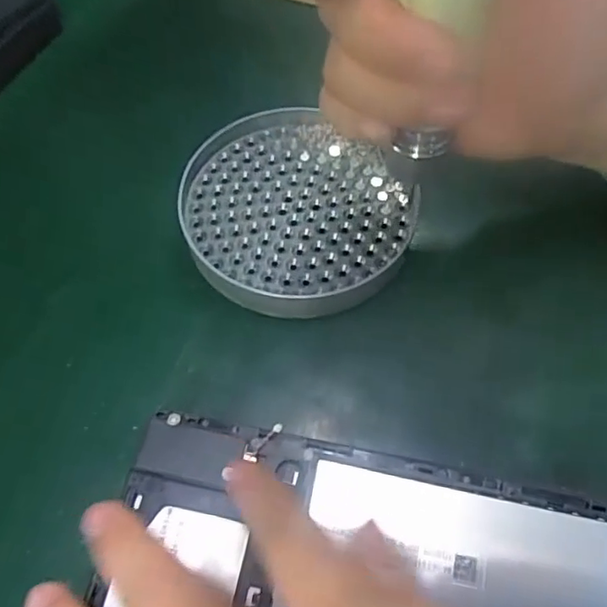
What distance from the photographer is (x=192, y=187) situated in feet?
0.97

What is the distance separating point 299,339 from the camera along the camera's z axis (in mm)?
266

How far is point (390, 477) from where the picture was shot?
0.21 metres

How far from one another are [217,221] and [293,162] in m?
0.05

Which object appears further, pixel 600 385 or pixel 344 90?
pixel 600 385

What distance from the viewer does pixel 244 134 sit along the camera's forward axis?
31.1 cm

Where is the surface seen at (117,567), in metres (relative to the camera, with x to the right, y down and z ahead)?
(-0.054, 0.076, 0.167)

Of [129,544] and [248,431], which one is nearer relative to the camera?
[129,544]

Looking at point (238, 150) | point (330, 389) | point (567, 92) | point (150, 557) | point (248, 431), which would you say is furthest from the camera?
point (238, 150)

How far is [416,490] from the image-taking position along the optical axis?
211mm

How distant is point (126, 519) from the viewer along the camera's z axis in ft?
0.62

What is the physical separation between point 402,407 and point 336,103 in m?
0.13

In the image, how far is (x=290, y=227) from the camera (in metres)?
0.28

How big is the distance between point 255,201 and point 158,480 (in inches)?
5.67

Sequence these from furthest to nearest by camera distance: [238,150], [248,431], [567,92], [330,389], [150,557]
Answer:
[238,150]
[330,389]
[248,431]
[567,92]
[150,557]

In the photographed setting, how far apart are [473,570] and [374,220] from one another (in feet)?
0.53

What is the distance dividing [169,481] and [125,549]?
3.8cm

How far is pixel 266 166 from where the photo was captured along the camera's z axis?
302mm

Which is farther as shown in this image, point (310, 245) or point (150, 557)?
point (310, 245)

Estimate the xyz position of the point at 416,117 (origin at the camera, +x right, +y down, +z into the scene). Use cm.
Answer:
(3.8, -6.3, 19.8)

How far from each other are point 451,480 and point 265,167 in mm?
178

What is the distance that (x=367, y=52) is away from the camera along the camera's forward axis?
0.622 feet

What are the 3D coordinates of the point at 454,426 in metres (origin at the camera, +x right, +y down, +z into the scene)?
(0.065, 0.053, 0.250)
